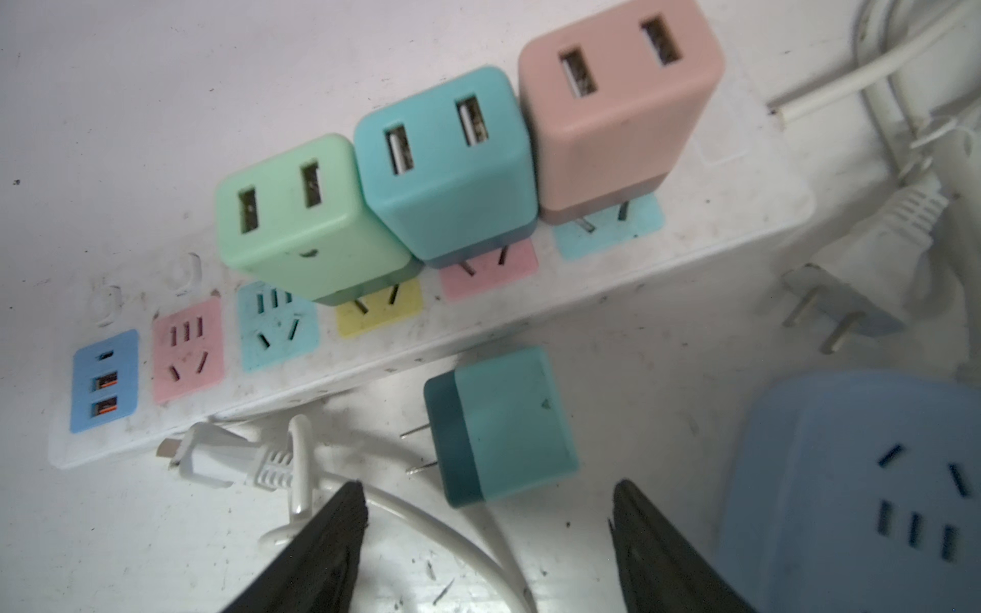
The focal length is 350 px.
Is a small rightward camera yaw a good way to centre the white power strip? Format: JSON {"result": "yes"}
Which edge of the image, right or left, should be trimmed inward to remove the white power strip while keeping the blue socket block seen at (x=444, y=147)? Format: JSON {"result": "right"}
